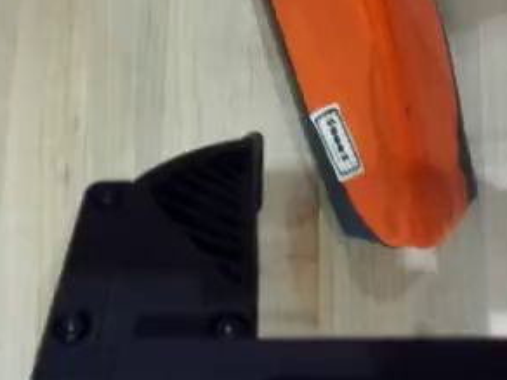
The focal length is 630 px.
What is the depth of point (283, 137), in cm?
36.6
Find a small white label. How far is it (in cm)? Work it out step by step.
Location: (329, 122)
Edge pixels: (323, 110), (353, 176)
Size in the image = sqrt((353 - 323)^2 + (176 - 110)^2) = 72 px
Actual size: about 3.3 cm
Distance = focal length * actual size / size in the image = 630 * 3.3 / 72 = 28.9 cm
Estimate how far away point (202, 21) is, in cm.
37.9
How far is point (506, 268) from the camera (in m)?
0.349
